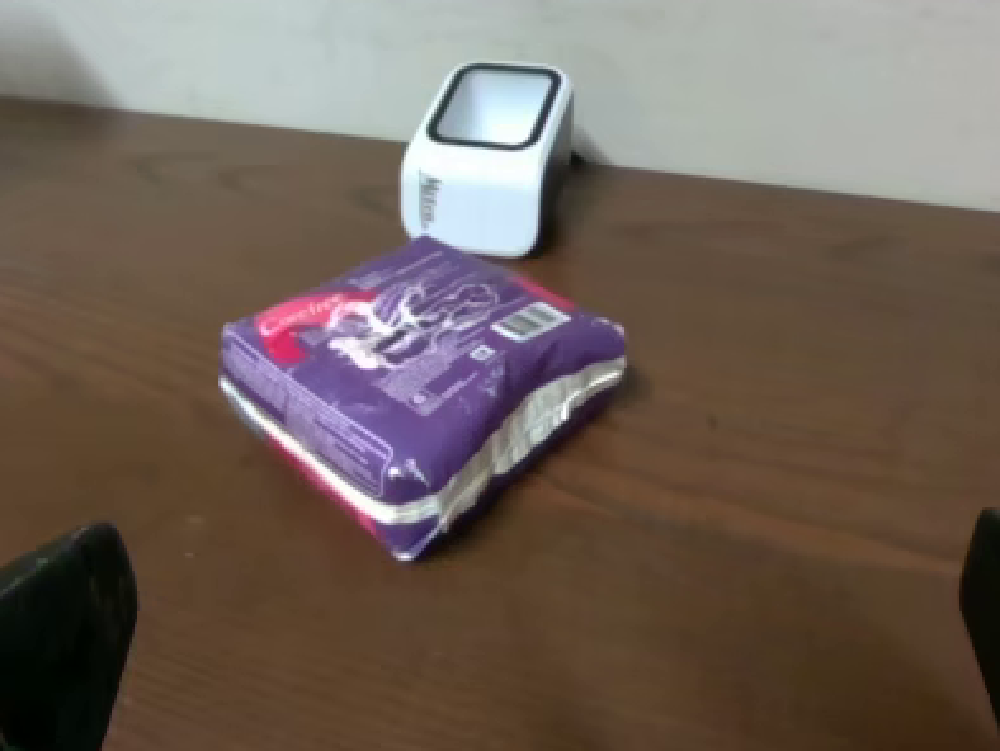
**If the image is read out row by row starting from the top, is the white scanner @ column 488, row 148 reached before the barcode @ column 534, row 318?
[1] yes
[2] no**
[1]

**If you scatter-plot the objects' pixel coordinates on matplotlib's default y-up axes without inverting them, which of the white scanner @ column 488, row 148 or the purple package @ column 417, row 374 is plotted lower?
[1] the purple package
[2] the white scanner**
[2]

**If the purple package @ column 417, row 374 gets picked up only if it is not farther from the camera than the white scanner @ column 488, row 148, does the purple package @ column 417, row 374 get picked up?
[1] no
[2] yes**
[2]

